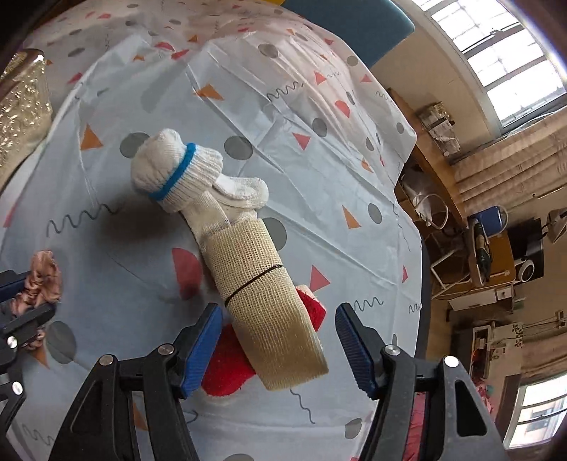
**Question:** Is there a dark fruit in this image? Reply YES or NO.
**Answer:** NO

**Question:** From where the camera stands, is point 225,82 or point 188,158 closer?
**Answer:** point 188,158

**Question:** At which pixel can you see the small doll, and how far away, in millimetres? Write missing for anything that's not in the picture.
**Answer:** missing

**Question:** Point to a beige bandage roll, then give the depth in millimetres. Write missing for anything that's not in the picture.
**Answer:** 269,305, 117 mm

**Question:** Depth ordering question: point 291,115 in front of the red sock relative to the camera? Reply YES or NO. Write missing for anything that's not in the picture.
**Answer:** NO

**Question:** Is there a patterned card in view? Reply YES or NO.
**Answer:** NO

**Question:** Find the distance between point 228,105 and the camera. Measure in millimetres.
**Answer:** approx. 201 mm

